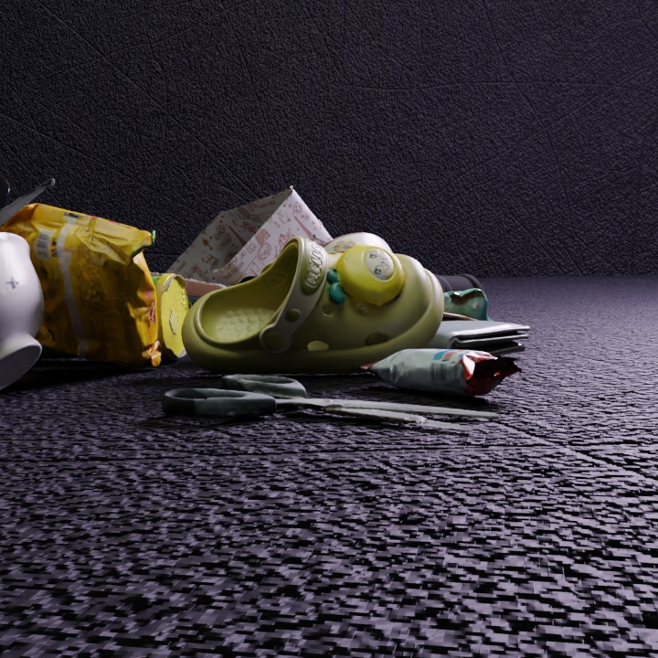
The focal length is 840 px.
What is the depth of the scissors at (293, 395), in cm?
43.8
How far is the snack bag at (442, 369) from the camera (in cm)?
49.6
